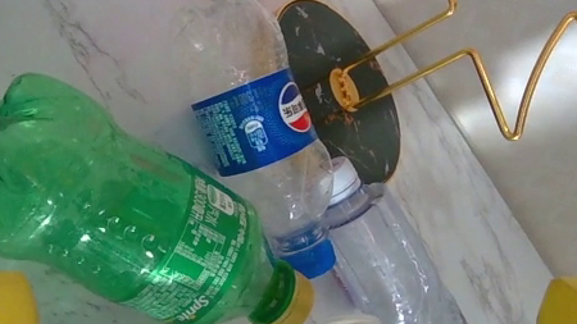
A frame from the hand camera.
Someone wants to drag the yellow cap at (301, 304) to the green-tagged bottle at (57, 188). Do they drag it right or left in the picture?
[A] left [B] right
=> A
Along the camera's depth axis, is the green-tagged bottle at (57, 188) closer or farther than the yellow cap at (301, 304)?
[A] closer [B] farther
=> A
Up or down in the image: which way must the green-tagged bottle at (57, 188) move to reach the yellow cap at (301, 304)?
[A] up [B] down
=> B
